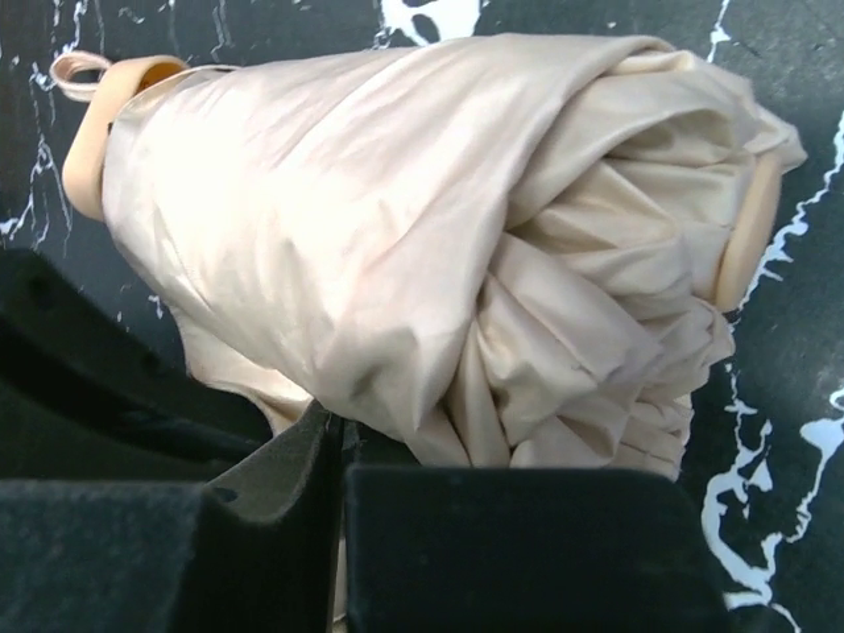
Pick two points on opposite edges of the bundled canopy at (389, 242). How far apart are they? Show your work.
Physical size ~ 12.1 cm
Edge pixels: (111, 229), (756, 261)
Size in pixels = sqrt((756 - 111)**2 + (261 - 229)**2) = 646 px
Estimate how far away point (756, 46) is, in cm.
10.7
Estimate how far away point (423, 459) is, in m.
0.087
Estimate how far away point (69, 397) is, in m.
0.128
